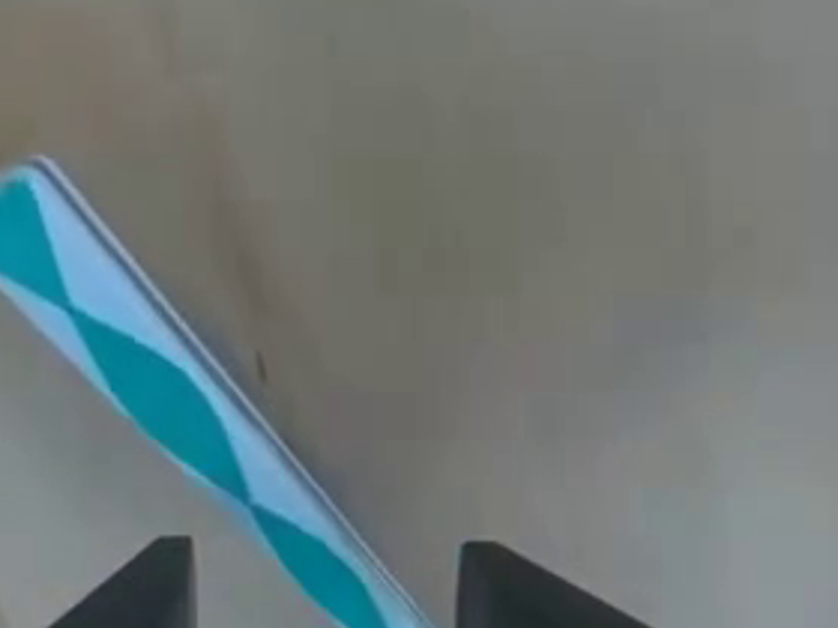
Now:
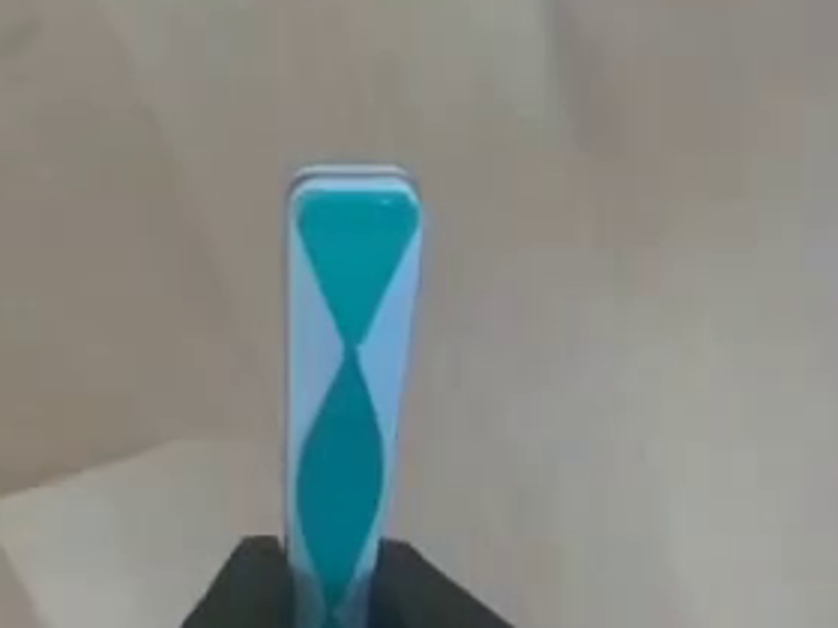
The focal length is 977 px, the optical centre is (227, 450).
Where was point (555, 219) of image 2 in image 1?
out of view
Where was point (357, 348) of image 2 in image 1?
moved
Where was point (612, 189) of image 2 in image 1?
out of view
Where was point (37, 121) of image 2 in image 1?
out of view
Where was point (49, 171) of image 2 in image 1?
out of view
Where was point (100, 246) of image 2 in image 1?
out of view
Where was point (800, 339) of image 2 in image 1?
out of view
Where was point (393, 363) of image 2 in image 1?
moved
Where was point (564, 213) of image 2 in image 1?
out of view
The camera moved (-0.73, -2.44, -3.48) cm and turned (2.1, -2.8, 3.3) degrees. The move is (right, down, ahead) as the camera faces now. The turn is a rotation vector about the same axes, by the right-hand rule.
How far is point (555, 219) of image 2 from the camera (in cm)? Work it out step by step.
Match in image 1: out of view, so can't triangulate
Depth ~ 12.0 cm
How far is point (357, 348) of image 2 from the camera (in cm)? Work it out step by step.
Match in image 1: it moved, so can't triangulate
Depth ~ 8.4 cm
